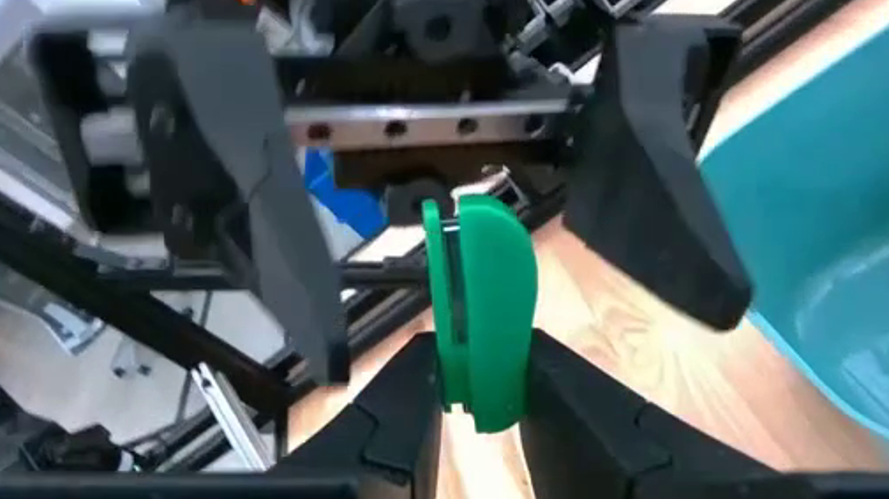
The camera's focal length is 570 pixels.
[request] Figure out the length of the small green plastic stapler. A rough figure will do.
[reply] Around 4 cm
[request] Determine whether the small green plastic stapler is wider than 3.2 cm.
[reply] No
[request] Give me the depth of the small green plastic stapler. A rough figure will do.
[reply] Around 9 cm
